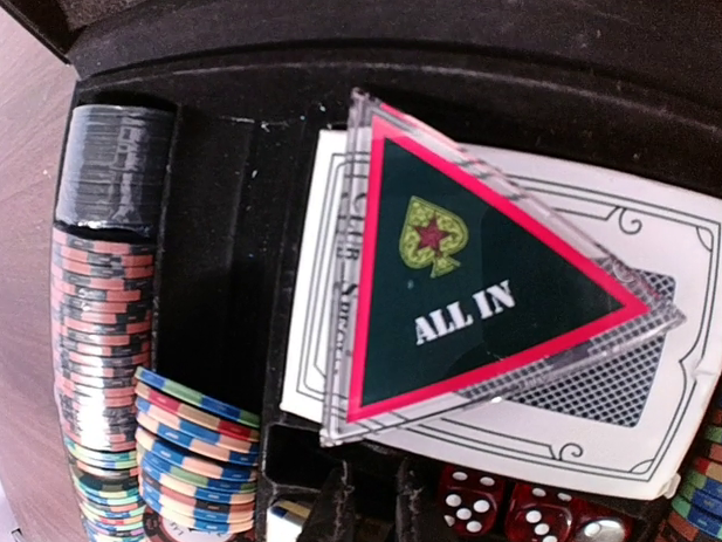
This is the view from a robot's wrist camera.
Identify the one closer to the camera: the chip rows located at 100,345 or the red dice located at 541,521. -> The red dice.
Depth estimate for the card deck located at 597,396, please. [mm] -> 60 millimetres.
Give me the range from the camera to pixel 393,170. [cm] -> 7.0 centimetres.
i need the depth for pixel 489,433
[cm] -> 6.9 centimetres.
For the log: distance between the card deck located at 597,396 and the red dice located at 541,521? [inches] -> 1.6 inches.
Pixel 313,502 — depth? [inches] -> 3.9 inches.
